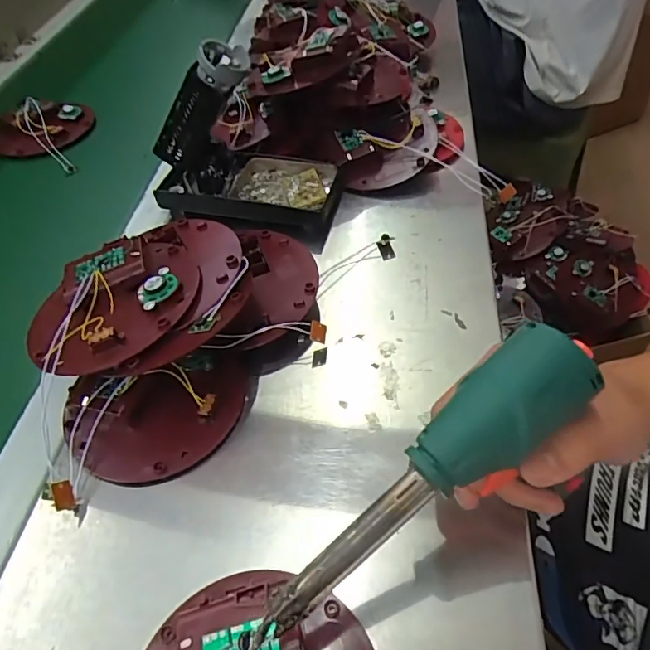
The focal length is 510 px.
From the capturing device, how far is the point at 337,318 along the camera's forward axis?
40.1 centimetres

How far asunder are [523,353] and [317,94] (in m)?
0.362

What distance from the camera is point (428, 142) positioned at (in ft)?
1.686

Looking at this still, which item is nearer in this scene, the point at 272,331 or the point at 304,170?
the point at 272,331

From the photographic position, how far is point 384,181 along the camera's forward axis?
0.503m

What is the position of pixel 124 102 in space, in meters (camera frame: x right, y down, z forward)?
(-0.460, -0.512, 1.173)

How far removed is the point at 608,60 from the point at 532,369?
97.1 cm

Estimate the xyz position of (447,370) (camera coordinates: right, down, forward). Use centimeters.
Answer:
(8.8, 3.3, 36.8)

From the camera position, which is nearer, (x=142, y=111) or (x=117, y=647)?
(x=117, y=647)

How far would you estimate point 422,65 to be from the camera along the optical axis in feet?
2.215

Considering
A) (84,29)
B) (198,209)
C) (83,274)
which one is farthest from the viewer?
(84,29)

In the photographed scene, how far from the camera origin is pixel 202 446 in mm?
332

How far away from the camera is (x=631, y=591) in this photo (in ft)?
1.349

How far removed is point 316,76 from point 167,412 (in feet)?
1.096

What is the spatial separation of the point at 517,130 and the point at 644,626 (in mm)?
846

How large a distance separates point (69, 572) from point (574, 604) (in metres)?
0.397

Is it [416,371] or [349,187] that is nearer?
[416,371]

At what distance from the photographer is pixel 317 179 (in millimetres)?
486

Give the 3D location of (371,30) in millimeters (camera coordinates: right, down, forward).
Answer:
(54, -344, 595)

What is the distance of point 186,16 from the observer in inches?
39.37

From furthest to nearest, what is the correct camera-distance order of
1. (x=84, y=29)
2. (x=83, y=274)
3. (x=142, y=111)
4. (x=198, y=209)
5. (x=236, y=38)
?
(x=142, y=111)
(x=84, y=29)
(x=236, y=38)
(x=198, y=209)
(x=83, y=274)

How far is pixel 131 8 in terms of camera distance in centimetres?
96.1

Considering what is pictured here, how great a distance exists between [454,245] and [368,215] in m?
0.087
